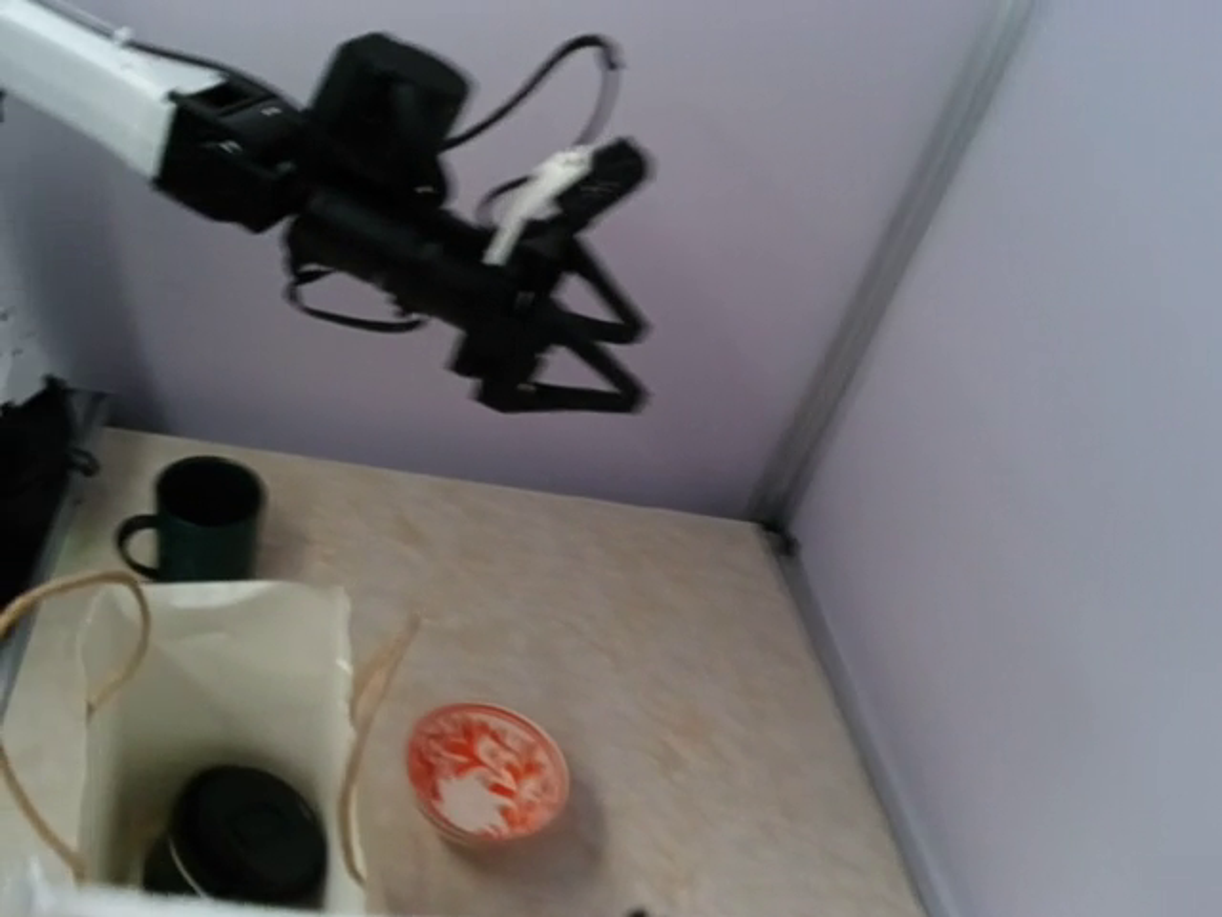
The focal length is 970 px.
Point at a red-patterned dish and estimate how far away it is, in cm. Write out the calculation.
Position in the image: (485, 772)
Edge pixels: (409, 772), (568, 772)
Apparent size = 568 - 409 = 159 px
Actual size ~ 11.2 cm
Distance from the camera = focal length * actual size / apparent size = 970 * 11.2 / 159 = 68.3 cm
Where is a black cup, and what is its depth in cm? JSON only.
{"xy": [214, 533], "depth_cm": 70.5}
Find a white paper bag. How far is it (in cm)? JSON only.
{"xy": [205, 673], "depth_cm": 46.4}
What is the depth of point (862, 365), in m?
1.02
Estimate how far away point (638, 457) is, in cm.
108.2
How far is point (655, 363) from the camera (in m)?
1.01
